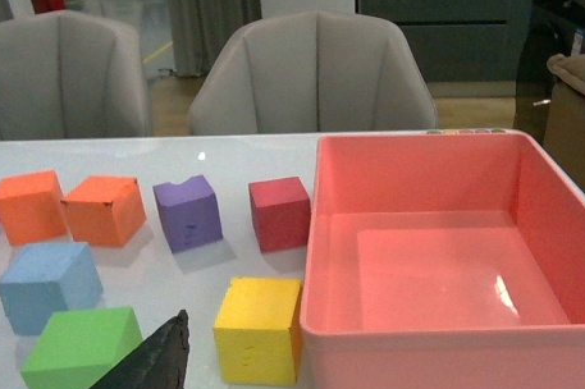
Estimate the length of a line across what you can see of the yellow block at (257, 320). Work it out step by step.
Physical size ≈ 8.5 cm
Opposite edges: (257, 278), (257, 384)
Apparent size = 384 − 278 = 106 px
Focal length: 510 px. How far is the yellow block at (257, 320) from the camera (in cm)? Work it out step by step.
Depth = focal length × physical size ÷ apparent size = 510 × 8.5 ÷ 106 = 40.9 cm
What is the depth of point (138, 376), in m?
0.080
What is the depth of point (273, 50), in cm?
103.2
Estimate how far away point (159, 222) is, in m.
0.640
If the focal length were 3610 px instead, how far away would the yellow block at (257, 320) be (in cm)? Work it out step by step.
Depth = focal length × physical size ÷ apparent size = 3610 × 8.5 ÷ 106 = 289.5 cm
